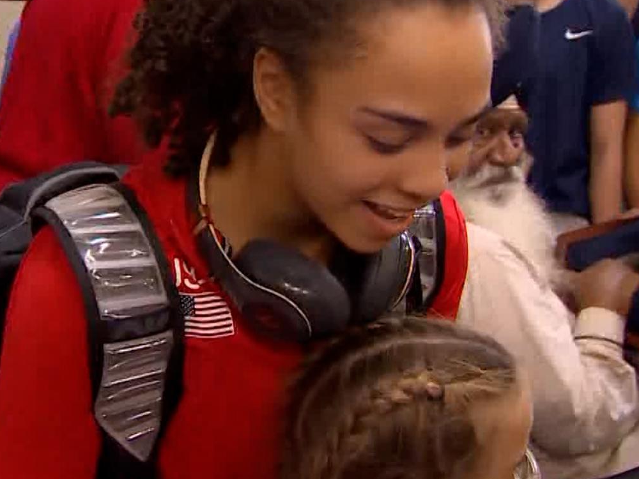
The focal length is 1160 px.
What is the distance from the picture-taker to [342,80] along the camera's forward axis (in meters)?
0.89

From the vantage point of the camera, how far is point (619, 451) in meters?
1.80

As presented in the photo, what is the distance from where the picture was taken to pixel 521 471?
42.8 inches

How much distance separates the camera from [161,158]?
1034 millimetres

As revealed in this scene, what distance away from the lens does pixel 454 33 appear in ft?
2.91

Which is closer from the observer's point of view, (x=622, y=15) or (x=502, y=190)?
(x=502, y=190)

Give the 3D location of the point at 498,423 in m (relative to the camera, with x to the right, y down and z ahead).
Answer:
(0.16, 0.16, 1.02)

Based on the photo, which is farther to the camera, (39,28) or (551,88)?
(551,88)

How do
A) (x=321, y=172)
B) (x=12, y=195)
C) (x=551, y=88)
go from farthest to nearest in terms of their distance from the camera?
1. (x=551, y=88)
2. (x=12, y=195)
3. (x=321, y=172)

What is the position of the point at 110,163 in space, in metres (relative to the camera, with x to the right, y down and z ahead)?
(-0.25, -0.09, 1.37)

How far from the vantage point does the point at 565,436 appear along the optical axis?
167cm

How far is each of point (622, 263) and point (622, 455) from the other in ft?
1.03

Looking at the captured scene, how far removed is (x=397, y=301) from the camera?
106 cm

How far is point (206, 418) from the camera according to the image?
975 millimetres

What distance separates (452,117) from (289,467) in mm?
338

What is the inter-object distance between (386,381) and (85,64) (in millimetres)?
595

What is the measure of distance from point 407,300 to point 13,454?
38cm

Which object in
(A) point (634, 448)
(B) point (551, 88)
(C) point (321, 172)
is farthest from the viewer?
(B) point (551, 88)

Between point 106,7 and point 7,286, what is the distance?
1.40 ft

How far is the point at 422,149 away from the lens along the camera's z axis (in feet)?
2.96

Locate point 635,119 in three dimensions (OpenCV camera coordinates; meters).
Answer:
(0.66, -0.25, 2.41)

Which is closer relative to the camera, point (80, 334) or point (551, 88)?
point (80, 334)

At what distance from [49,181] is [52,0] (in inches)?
16.8
